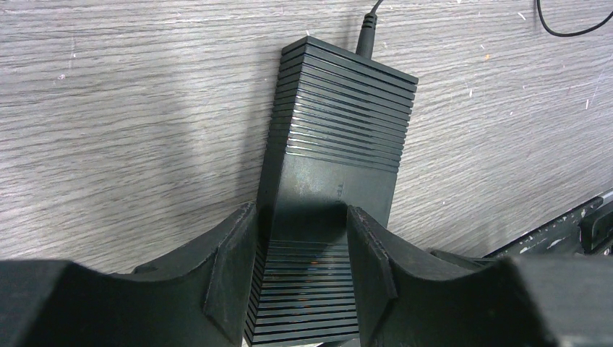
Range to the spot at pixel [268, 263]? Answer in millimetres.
136 mm

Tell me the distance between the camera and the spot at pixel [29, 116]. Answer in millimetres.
115 mm

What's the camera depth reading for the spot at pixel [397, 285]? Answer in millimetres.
67 mm

